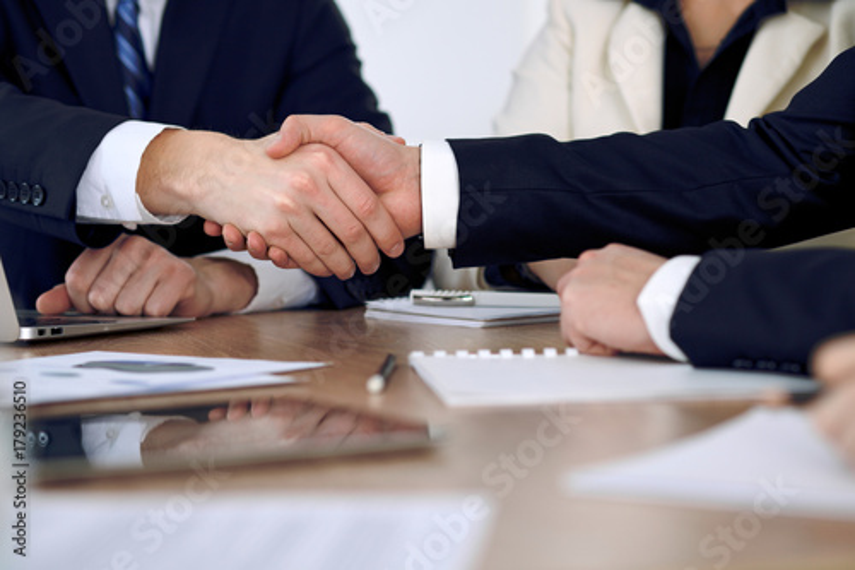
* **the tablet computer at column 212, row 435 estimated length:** 0.246 m.
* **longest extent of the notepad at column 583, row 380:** 0.282 m.
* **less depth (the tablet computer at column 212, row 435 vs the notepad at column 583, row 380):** The tablet computer.
